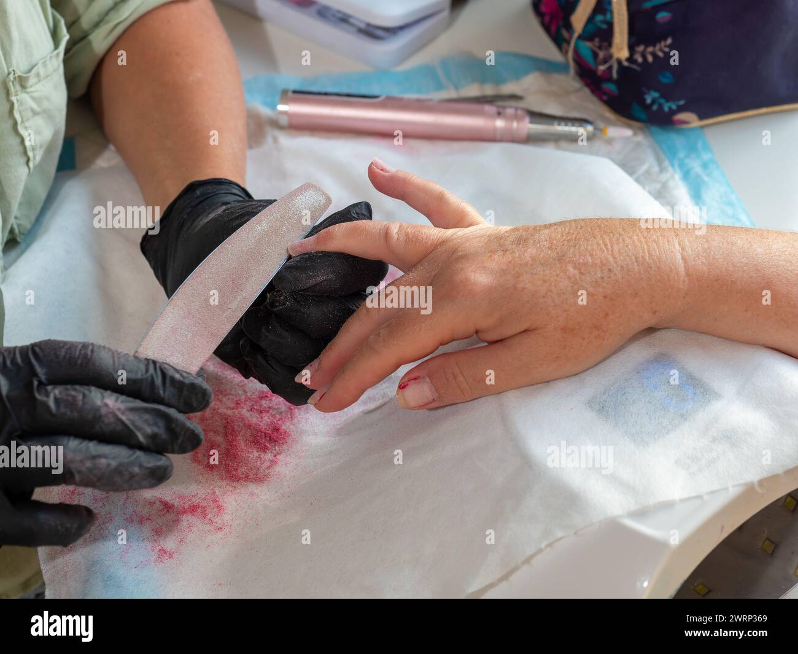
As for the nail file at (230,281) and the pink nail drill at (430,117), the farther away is the pink nail drill.
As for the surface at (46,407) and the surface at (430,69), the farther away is the surface at (430,69).
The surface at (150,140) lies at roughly 55 centimetres from the camera.
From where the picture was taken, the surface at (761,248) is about 44 centimetres away.
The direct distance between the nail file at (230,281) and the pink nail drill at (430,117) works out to 19 centimetres.
